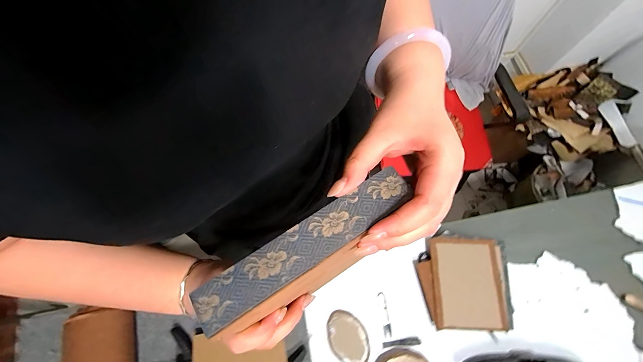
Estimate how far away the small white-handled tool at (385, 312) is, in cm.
66.5
